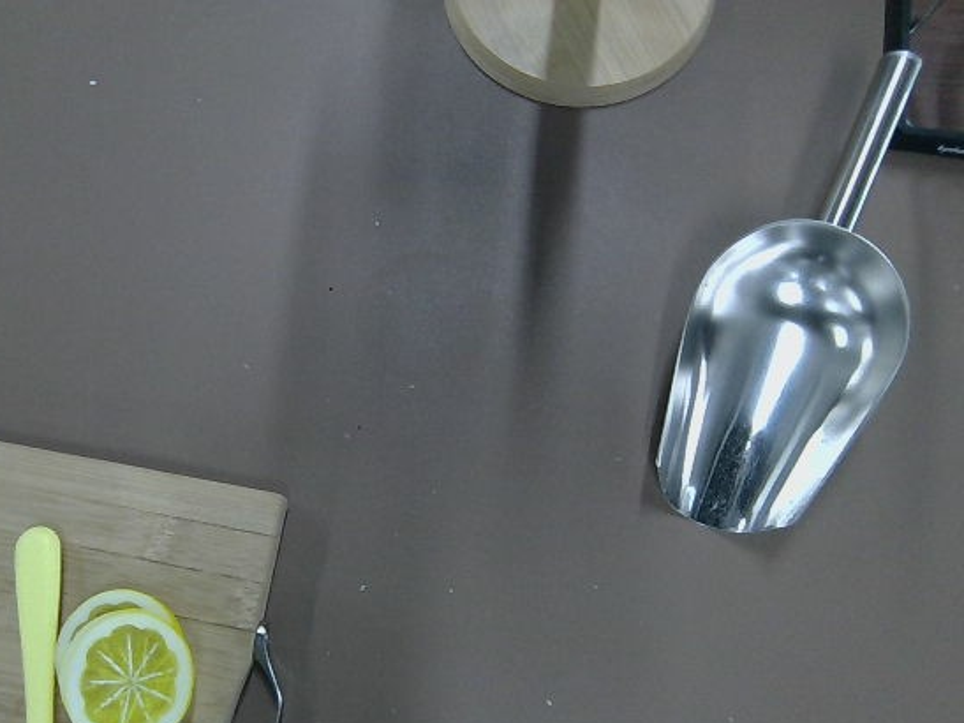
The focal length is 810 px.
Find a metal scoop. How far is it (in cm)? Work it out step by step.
Position in the image: (781, 381)
Endpoints: (735, 242), (905, 355)
Size in pixels = √((905 − 735)² + (355 − 242)²) = 204 px
Real size ≈ 9.2 cm
Distance from the camera = focal length × real size ÷ size in pixels = 810 × 9.2 ÷ 204 = 36.5 cm
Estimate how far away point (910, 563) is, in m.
0.39
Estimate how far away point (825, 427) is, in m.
0.38
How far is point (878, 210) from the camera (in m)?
0.43
